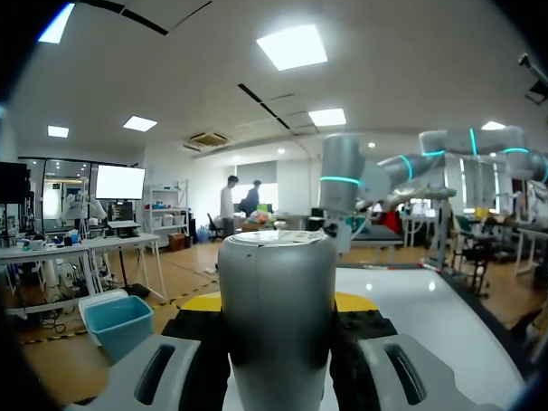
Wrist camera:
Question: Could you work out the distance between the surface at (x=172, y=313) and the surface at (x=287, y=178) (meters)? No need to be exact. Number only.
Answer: 4.4

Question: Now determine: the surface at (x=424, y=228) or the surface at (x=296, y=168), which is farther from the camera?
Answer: surface at (x=296, y=168)

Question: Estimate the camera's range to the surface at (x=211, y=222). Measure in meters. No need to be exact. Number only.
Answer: 5.4

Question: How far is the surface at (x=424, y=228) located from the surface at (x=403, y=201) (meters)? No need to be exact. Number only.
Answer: 3.5

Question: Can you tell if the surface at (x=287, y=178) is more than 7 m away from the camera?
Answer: no

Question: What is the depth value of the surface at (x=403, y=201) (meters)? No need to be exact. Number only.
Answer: 1.4

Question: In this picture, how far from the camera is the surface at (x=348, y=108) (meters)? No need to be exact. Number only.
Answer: 2.7

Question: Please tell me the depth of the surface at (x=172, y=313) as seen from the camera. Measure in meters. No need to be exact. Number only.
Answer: 1.5

